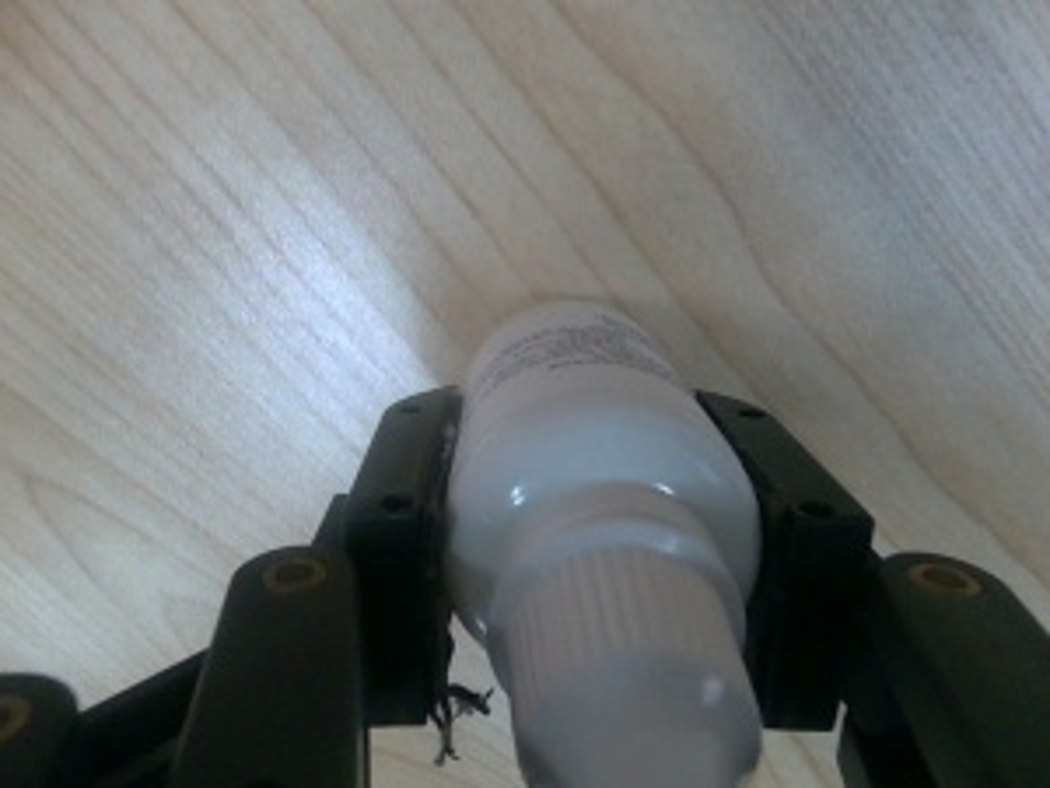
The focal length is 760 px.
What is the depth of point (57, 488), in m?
0.128
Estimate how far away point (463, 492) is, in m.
0.075
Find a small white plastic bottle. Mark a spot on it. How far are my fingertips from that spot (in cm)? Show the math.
Where the fingertips would meet: at (555, 464), depth: about 11.2 cm
Small white plastic bottle: at (596, 509), depth: about 6.8 cm
Forward = object depth - fingertip depth = 6.8 - 11.2 = -4.4 cm
Right of the fingertips: about 0.0 cm
Down from the fingertips: about 0.2 cm
Straight-line distance = sqrt(forward^2 + right^2 + down^2) = sqrt((-4.4)^2 + 0.0^2 + 0.2^2) = 4.4 cm
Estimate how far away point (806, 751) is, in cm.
14.1
